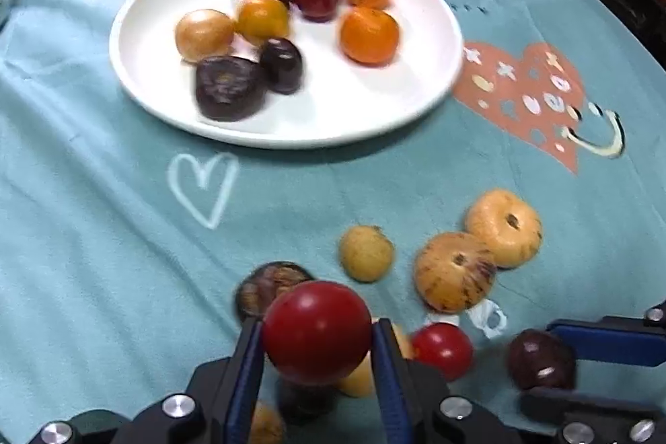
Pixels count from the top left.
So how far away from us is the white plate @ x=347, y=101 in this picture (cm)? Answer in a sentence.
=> The estimated depth of the white plate @ x=347, y=101 from the camera is 26.3 centimeters.
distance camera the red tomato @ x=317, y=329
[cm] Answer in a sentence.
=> The camera depth at the red tomato @ x=317, y=329 is 10.9 centimeters.
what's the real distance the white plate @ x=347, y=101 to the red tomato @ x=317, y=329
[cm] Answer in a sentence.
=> Between the white plate @ x=347, y=101 and the red tomato @ x=317, y=329, the distance is 18.9 centimeters.
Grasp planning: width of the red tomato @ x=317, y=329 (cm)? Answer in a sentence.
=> For the red tomato @ x=317, y=329, the width is 3.1 centimeters.
